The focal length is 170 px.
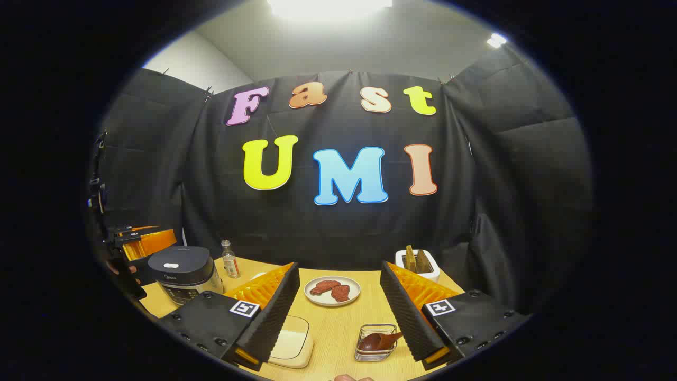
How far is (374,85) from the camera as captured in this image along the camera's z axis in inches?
34.32

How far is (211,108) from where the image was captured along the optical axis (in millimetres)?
752

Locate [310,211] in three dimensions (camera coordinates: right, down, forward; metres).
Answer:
(-0.144, 0.094, 0.785)

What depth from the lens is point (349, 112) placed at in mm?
834

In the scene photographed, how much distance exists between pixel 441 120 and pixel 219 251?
162.2cm

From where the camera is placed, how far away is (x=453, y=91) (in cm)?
79.2

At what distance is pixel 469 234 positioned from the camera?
71.6 centimetres

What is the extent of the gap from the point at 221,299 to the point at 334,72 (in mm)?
1291

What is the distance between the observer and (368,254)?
2.547ft

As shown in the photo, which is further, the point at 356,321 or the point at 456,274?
the point at 456,274

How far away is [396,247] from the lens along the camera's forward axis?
2.564 ft

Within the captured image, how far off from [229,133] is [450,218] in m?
1.377

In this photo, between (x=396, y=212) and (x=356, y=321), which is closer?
(x=356, y=321)

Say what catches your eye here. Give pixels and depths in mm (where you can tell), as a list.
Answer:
- small bottle (229, 260): 547 mm
- wire chopstick holder (364, 354)
- white rice container (290, 333)
- dark rice cooker (182, 273)

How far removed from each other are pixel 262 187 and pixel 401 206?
0.694 meters

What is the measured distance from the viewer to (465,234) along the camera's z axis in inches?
28.78

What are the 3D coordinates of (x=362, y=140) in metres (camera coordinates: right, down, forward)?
(0.112, -0.313, 0.821)

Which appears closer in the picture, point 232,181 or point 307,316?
point 307,316
